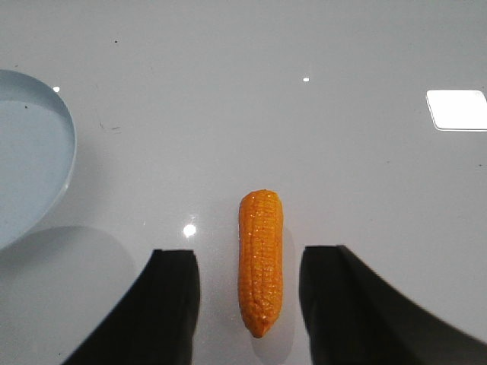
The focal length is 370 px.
| width of the corn | 4 cm |
| est. length of the corn | 13 cm |
| est. distance the corn at (261, 208) to the plate at (38, 132) | 21 cm |
| the corn depth from viewpoint | 35 cm |
